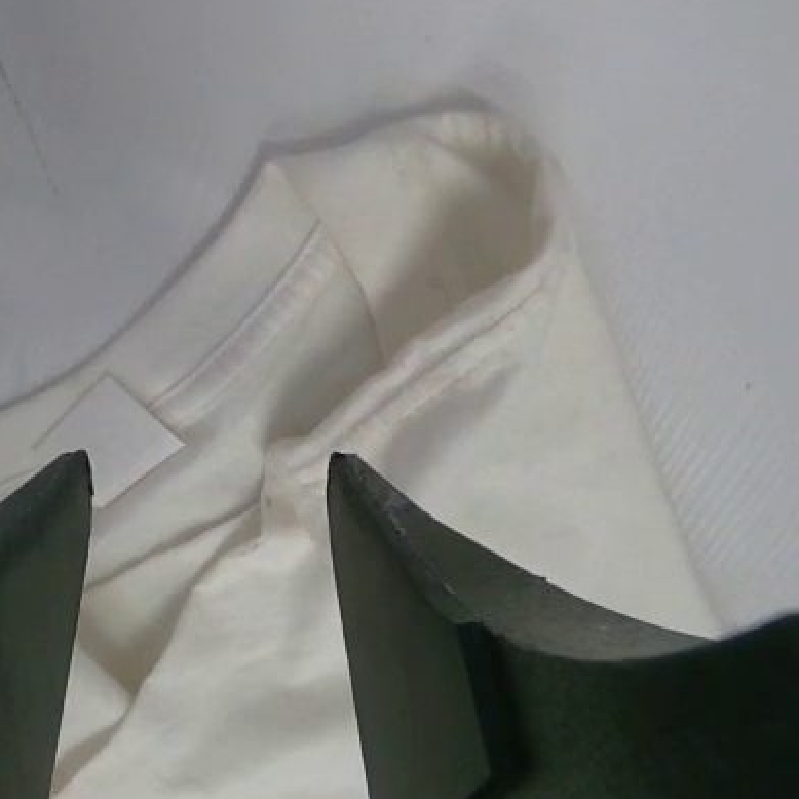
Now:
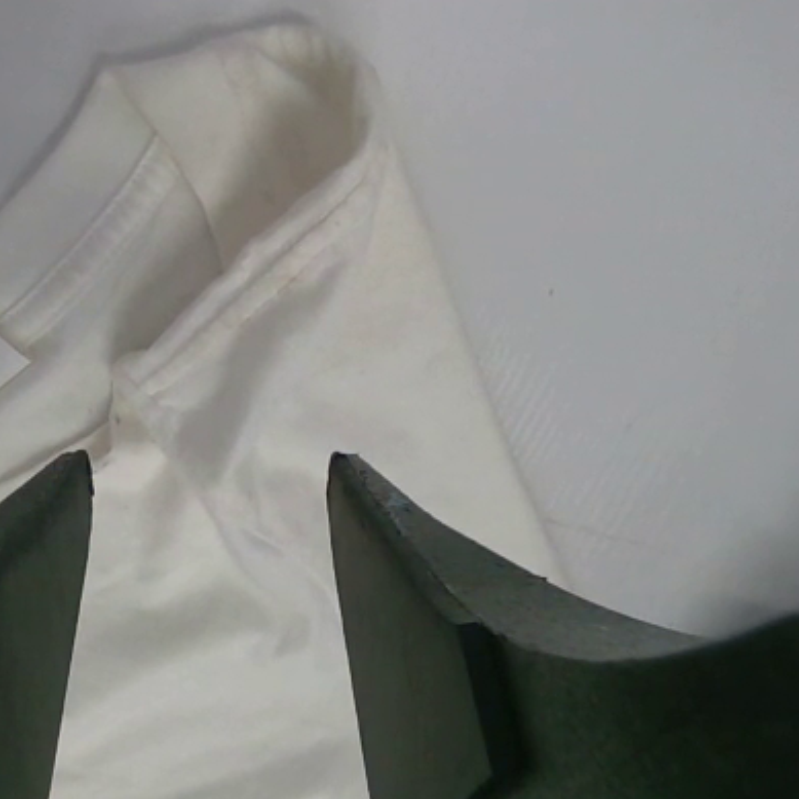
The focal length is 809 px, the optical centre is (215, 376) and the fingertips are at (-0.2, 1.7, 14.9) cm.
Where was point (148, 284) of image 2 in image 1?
[306, 373]
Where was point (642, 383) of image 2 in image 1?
out of view
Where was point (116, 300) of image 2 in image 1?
[272, 388]
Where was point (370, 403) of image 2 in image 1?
[534, 501]
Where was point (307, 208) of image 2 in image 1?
[478, 309]
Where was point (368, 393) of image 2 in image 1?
[532, 491]
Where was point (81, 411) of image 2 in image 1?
[232, 492]
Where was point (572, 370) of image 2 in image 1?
[768, 469]
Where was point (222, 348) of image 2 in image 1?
[380, 443]
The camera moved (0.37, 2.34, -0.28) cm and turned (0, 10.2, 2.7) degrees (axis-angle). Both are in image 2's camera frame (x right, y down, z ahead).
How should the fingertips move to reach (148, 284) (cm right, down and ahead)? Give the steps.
Same point in image 1: (306, 373)
Lens distortion: small
Without the rotation = (306, 373) rotated by (0, -10.2, -2.7) degrees = (161, 372)
Shift in y = 372 − 284 = 88 px
Pixels from centre = 372 − 376 = -4 px
Depth = (focal length × move down − pixels from centre × move ahead) ÷ shift = (809 × 2.34 − (-4) × (-0.28)) ÷ 88 = (1893.06 − 1.12) ÷ 88 = 1891.94 ÷ 88 = 21.5 cm
Right of the camera = (x − centre x) × depth ÷ focal length = (148 − 215) × 21.5 ÷ 809 = -1.8 cm
Down from the camera = (y − centre y) × depth ÷ focal length = (284 − 376) × 21.5 ÷ 809 = -2.4 cm
Offset = (right, down, depth) − fingertips = (-1.8, -2.4, 21.5) − (-0.2, 1.7, 14.9) = (-1.6, -4.1, 6.6) cm
Is that point where the fingertips would close? no
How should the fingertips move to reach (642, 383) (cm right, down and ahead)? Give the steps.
Same point in image 1: out of view, so can't triangulate
Depth ≈ 27.6 cm
Right of the camera = (x − centre x) × depth ÷ focal length = (642 − 215) × 27.6 ÷ 809 = 14.6 cm
Down from the camera = (y − centre y) × depth ÷ focal length = (383 − 376) × 27.6 ÷ 809 = 0.2 cm
Offset = (right, down, depth) − fingertips = (14.6, 0.2, 27.6) − (-0.2, 1.7, 14.9) = (14.8, -1.5, 12.7) cm
Is that point where the fingertips would close? no
